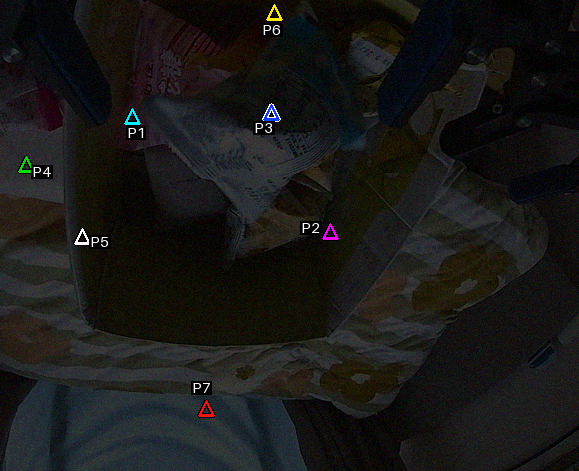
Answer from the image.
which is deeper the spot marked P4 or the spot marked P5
The spot marked P4.

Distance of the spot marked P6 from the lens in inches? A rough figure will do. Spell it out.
Eight inches.

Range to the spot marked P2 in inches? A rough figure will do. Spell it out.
Fourteen inches.

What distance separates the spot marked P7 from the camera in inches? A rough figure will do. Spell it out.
Fifty inches.

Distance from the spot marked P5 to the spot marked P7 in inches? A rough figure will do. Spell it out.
Fifty-four inches.

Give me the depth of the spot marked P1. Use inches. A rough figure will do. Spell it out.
Eight inches.

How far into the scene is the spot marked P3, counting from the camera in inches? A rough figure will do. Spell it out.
Six inches.

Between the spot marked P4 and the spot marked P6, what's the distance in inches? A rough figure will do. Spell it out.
Eleven inches.

